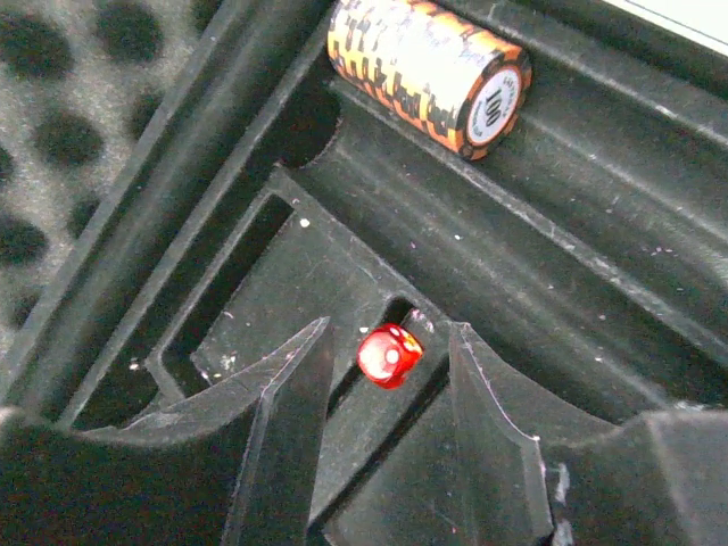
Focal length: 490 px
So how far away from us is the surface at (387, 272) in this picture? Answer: 17.8 cm.
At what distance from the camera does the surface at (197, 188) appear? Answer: 20.5 cm.
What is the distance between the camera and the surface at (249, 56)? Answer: 18.7 cm.
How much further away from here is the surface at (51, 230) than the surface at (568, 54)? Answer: 7.3 cm.
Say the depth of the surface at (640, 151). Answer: 14.8 cm.
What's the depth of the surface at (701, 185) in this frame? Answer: 13.7 cm.
